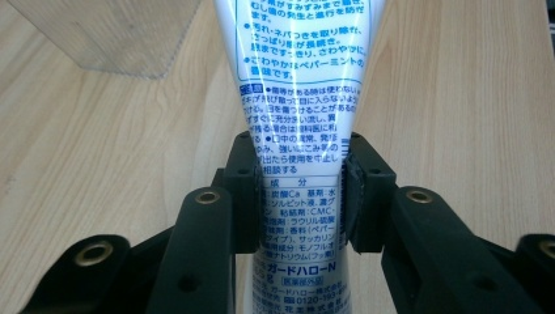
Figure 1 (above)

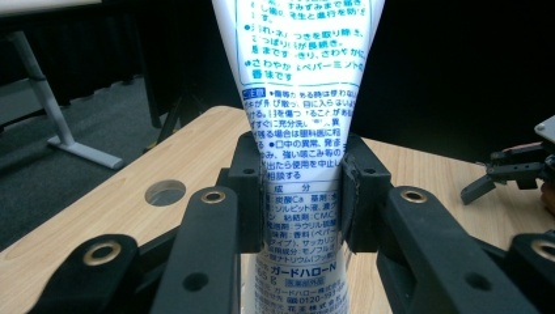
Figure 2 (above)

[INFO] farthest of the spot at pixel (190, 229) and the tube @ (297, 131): The tube @ (297, 131).
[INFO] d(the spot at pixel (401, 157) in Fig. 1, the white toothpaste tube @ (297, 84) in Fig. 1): 12.7 centimeters.
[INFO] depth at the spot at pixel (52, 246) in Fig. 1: 17.4 centimeters.
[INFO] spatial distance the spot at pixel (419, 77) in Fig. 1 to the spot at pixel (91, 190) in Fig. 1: 24.6 centimeters.
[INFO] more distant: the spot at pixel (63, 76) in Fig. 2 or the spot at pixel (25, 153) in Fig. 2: The spot at pixel (63, 76) in Fig. 2.
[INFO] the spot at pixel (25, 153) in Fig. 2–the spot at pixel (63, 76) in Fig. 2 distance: 61.9 centimeters.
